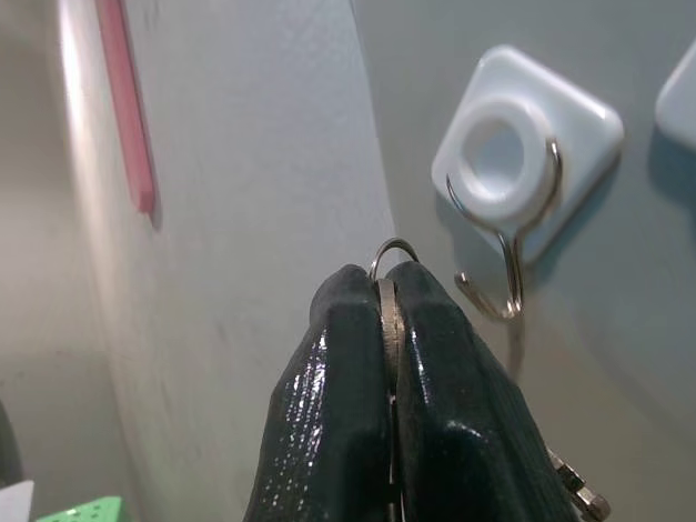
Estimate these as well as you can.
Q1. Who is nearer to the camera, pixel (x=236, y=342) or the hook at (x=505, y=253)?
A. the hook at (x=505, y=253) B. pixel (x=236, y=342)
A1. A. the hook at (x=505, y=253)

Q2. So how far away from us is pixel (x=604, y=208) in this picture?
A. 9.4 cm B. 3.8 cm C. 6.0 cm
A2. A. 9.4 cm

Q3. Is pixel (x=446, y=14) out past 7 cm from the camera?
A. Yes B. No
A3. A. Yes

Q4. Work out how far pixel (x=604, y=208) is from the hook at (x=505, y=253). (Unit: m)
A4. 0.024 m

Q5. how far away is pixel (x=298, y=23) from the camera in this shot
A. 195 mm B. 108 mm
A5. A. 195 mm

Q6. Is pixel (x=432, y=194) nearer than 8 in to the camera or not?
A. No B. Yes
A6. B. Yes

